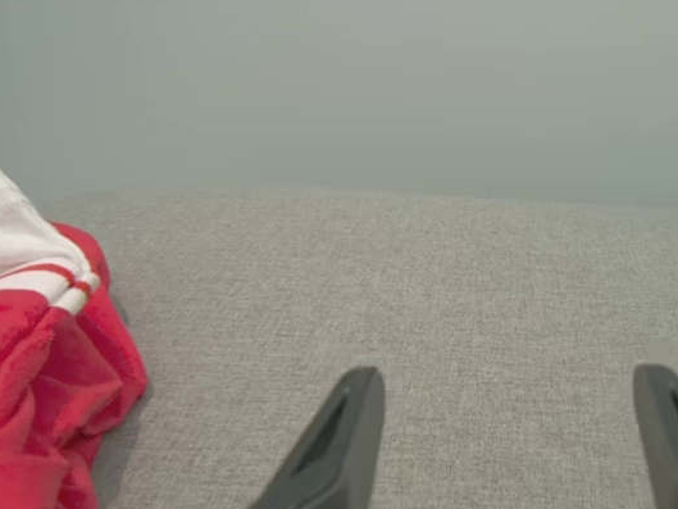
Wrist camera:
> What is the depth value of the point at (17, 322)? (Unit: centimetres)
18.9
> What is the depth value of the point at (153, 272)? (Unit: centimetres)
33.3
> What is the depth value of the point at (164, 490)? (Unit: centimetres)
20.6
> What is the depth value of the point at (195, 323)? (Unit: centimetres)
28.5
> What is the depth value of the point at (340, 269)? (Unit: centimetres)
31.3
